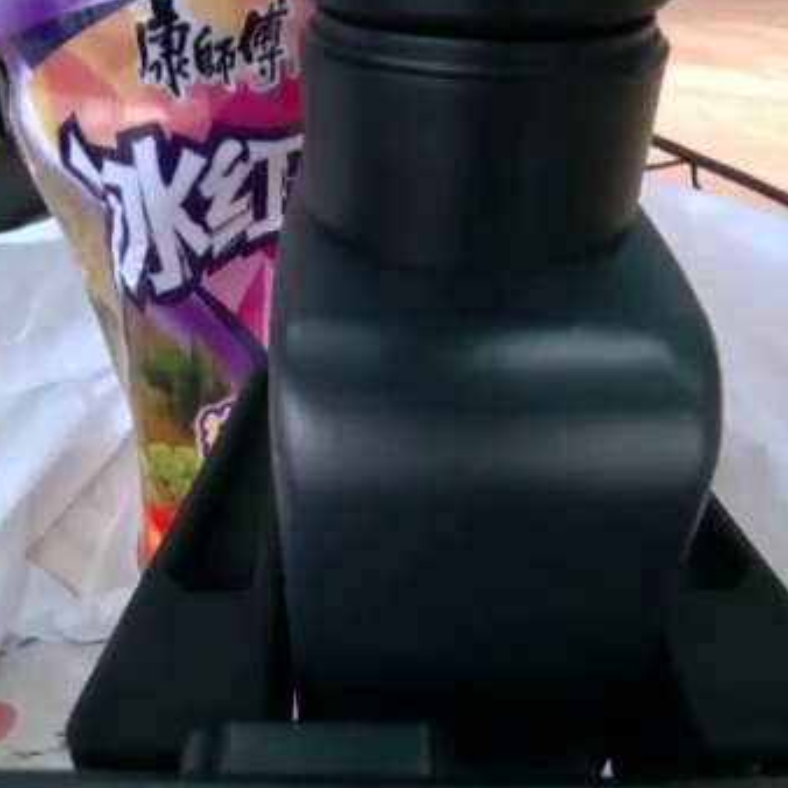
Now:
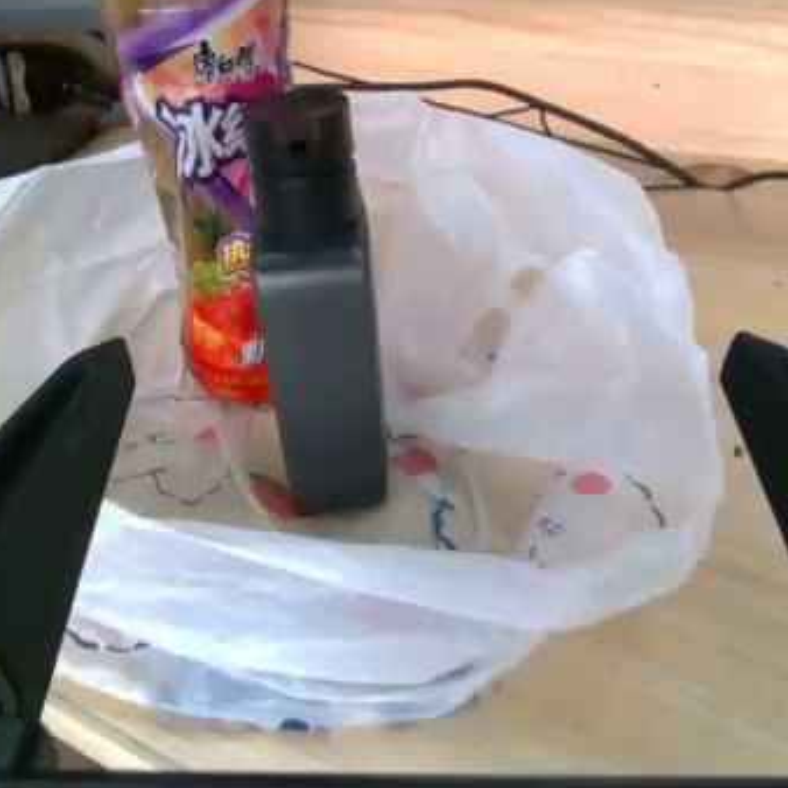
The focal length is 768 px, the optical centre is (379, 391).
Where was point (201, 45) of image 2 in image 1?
[155, 4]
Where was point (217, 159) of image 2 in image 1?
[195, 258]
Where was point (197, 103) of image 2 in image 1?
[145, 139]
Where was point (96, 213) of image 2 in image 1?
[16, 314]
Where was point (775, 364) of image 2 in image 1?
on the gripper
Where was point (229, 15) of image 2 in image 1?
out of view
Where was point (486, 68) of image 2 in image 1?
hidden
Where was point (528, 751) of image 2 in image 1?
out of view
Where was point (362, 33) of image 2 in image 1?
hidden
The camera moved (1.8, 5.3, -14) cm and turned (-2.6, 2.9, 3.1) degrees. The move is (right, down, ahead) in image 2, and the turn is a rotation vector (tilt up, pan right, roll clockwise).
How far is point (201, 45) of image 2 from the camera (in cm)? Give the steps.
In image 1: (155, 4)
Lens distortion: small
Corrected for the turn = (155, 4) rotated by (2.6, -2.9, -3.1) degrees = (83, -34)
Parallax in x = 83 - 201 = -118 px
Pixels from centre = 83 - 379 = -296 px
Depth = (focal length · move right - pixels from centre · move ahead) / parallax = (768 · 1.8 - (-296) · (-14)) / (-118) = (1382.4 - 4144) / (-118) = -2761.6 / (-118) = 23.4 cm
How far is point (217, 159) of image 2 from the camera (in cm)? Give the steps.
In image 1: (195, 258)
Lens distortion: small
Corrected for the turn = (195, 258) rotated by (2.6, -2.9, -3.1) degrees = (143, 231)
Parallax in x = 143 - 217 = -74 px
Pixels from centre = 143 - 379 = -236 px
Depth = (focal length · move right - pixels from centre · move ahead) / parallax = (768 · 1.8 - (-236) · (-14)) / (-74) = (1382.4 - 3304) / (-74) = -1921.6 / (-74) = 26.0 cm
